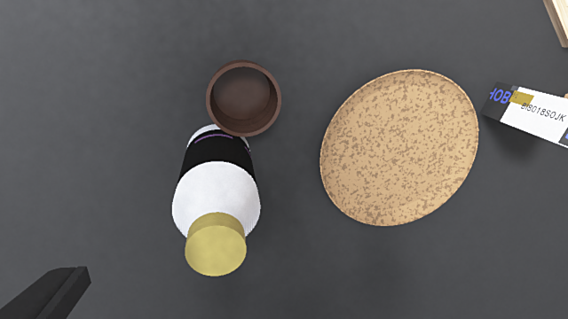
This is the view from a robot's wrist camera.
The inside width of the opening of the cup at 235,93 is 47 millimetres.
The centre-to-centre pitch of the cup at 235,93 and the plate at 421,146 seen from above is 148 millimetres.
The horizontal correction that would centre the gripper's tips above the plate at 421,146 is 142 millimetres.
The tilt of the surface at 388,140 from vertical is 90 degrees.
